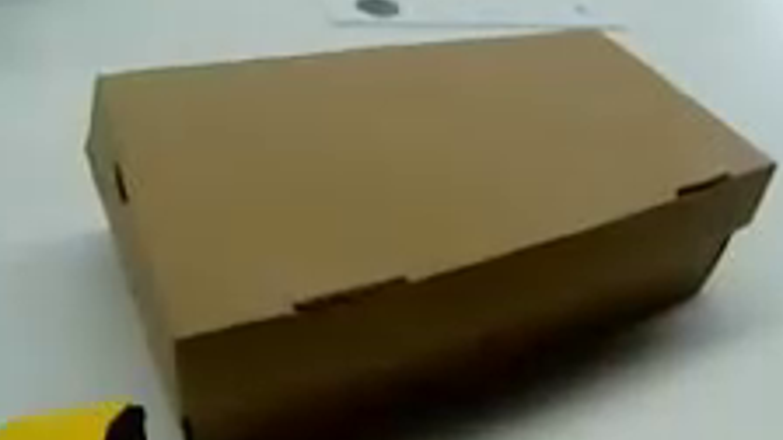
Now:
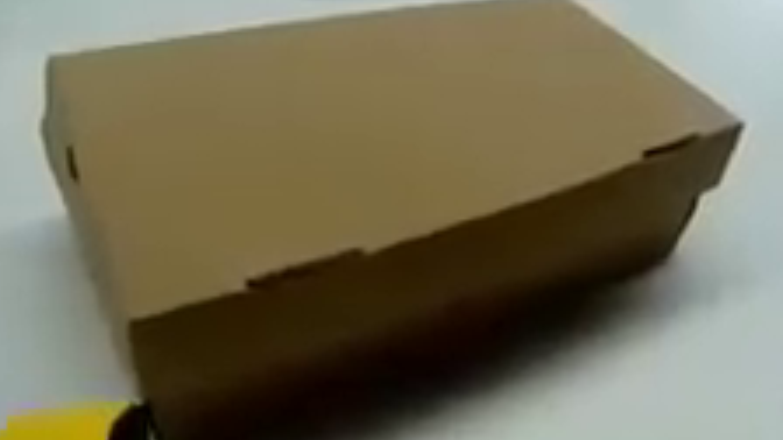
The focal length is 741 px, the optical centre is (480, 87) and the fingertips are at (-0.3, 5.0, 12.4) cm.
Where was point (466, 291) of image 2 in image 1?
[500, 323]
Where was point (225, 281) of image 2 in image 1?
[271, 304]
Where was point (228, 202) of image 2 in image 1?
[272, 227]
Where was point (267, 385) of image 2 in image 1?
[304, 407]
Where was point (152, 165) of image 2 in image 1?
[197, 187]
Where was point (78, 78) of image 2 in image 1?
[124, 98]
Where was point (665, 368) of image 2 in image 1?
[691, 403]
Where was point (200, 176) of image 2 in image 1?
[245, 200]
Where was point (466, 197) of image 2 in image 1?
[505, 229]
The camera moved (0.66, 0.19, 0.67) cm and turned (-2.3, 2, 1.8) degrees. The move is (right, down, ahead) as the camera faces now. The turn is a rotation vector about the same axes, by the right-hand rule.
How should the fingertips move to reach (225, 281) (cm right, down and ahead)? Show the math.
Match in image 1: (271, 304)
Lens distortion: too large to triangulate
Estimated depth ≈ 21.1 cm
Right of the camera ≈ -7.8 cm
Down from the camera ≈ 5.9 cm
Offset = (right, down, depth) − fingertips = (-7.8, 5.9, 21.1) − (-0.3, 5.0, 12.4) = (-7.5, 0.9, 8.7) cm
Between the fingers? no
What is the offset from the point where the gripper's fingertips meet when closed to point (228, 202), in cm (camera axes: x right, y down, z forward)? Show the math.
Match in image 1: (272, 227)
Lens distortion: too large to triangulate
Estimated depth ≈ 24.0 cm
Right of the camera ≈ -8.6 cm
Down from the camera ≈ 3.9 cm
Offset = (right, down, depth) − fingertips = (-8.6, 3.9, 24.0) − (-0.3, 5.0, 12.4) = (-8.3, -1.1, 11.6) cm
Between the fingers? no
